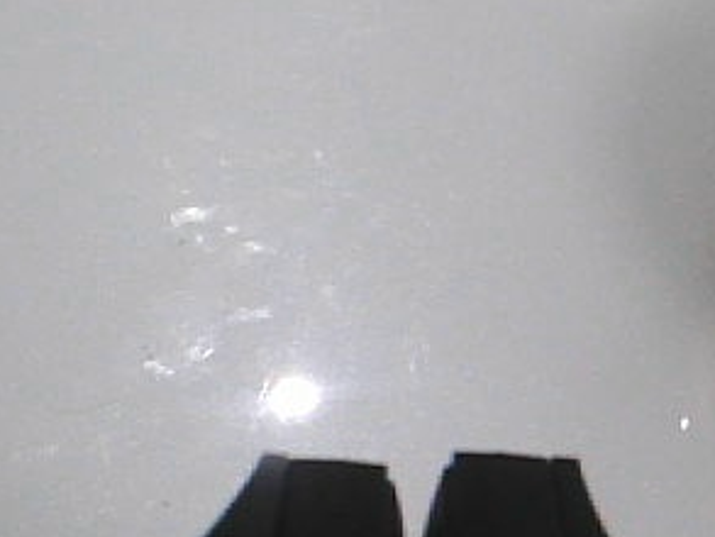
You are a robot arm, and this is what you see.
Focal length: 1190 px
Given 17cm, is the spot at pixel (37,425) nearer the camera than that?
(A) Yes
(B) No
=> (B) No
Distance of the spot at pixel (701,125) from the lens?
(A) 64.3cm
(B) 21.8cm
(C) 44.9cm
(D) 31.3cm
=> (C) 44.9cm
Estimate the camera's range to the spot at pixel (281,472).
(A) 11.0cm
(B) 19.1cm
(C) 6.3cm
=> (A) 11.0cm
